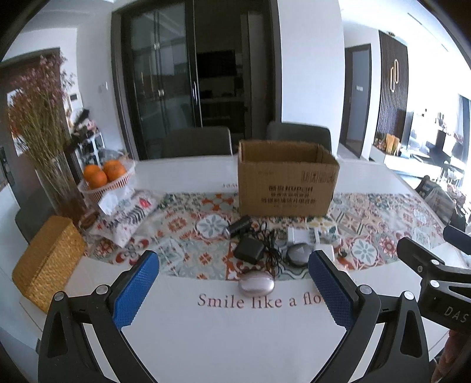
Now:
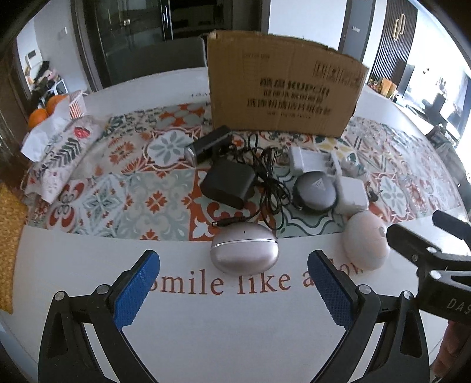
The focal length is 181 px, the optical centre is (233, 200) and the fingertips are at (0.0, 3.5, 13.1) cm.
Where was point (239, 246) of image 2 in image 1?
[253, 281]
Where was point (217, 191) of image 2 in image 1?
[241, 254]
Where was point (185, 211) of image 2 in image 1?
[223, 265]
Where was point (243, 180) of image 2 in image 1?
[257, 248]
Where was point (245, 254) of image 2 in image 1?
[256, 285]
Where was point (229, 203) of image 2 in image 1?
[248, 261]
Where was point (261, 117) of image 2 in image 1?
[270, 208]
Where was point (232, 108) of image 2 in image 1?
[252, 203]
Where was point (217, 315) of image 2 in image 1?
[239, 318]
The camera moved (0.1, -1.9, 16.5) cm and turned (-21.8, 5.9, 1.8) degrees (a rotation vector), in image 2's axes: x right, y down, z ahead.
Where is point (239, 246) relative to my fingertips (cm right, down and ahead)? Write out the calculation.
Same point in image 1: (253, 281)
Lens distortion: too large to triangulate
Depth ≈ 15.5 cm
Right of the camera = (x - centre x) × depth / focal length = (239 - 233) × 15.5 / 181 = 0.5 cm
Down from the camera = (y - centre y) × depth / focal length = (246 - 200) × 15.5 / 181 = 3.9 cm
From the fingertips = (right, down, depth) - fingertips = (0.5, 3.9, 15.5) - (0.0, 3.5, 13.1) = (0.5, 0.4, 2.4) cm
Between the fingers? no
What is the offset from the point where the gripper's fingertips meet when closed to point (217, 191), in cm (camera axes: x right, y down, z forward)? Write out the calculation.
Same point in image 1: (241, 254)
Lens distortion: small
Without the rotation = (241, 254) rotated by (21.8, -5.9, -1.8) degrees = (223, 184)
Shift in y = 184 - 191 = -7 px, too small to triangulate
Depth ≈ 19.4 cm
Right of the camera = (x - centre x) × depth / focal length = (217 - 233) × 19.4 / 181 = -1.7 cm
Down from the camera = (y - centre y) × depth / focal length = (191 - 200) × 19.4 / 181 = -1.0 cm
From the fingertips = (right, down, depth) - fingertips = (-1.7, -1.0, 19.4) - (0.0, 3.5, 13.1) = (-1.7, -4.5, 6.3) cm
Between the fingers? no
